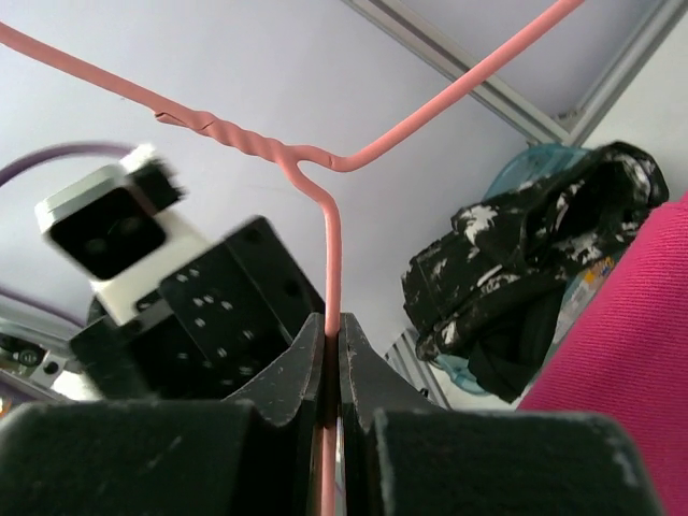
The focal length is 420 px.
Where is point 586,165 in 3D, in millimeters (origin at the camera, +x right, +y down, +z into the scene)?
(254, -101, 438)

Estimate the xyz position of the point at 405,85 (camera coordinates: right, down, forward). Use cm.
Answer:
(9.5, -27.0, 64.2)

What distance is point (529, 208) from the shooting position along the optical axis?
47.3 centimetres

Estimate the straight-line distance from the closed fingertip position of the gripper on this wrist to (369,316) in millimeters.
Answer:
699

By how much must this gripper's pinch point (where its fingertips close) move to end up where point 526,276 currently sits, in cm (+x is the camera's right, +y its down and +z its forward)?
(21.8, -0.2, 34.5)

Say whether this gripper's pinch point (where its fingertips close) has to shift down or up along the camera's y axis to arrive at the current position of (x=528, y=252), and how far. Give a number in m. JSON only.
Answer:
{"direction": "up", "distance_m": 0.031}

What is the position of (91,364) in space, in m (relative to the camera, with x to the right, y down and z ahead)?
(-0.107, 0.044, 0.177)

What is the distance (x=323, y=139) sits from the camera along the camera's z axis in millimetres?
663

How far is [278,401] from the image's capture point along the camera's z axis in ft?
0.242

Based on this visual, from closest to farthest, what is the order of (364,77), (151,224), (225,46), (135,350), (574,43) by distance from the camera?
(135,350)
(151,224)
(225,46)
(364,77)
(574,43)

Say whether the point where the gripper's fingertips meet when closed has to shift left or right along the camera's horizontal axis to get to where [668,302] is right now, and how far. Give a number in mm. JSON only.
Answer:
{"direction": "right", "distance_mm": 111}

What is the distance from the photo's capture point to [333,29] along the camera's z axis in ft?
1.942

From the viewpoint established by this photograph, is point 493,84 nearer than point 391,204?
Yes

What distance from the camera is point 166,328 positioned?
0.187m

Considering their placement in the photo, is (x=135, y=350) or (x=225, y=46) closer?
(x=135, y=350)

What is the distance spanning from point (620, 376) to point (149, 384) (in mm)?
180

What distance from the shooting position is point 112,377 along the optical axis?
0.176 meters

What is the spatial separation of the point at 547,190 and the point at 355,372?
44.7 centimetres

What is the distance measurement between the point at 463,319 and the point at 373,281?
285 mm

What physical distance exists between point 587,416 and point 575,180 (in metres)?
0.481

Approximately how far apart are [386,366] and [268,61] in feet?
1.988

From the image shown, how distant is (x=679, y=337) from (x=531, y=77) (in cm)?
67.0

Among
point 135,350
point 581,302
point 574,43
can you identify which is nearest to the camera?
point 135,350

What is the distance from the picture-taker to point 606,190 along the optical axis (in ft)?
1.489

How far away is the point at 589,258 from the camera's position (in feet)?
1.495

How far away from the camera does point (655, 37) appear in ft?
2.066

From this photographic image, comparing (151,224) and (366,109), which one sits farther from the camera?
(366,109)
